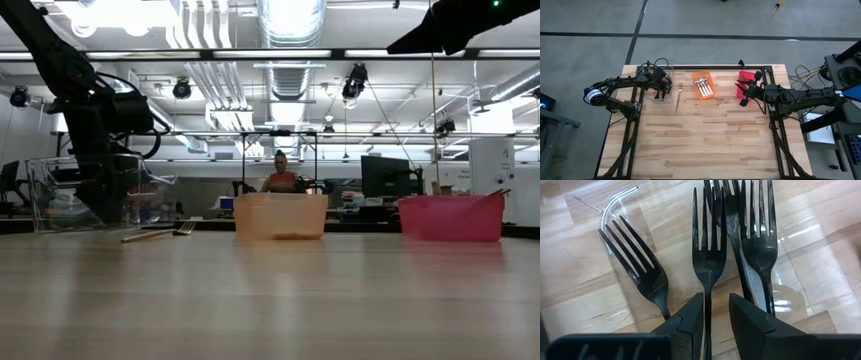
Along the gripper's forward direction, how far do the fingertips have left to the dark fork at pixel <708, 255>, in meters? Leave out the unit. 0.015
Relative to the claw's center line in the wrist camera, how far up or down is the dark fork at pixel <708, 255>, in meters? 0.027 up
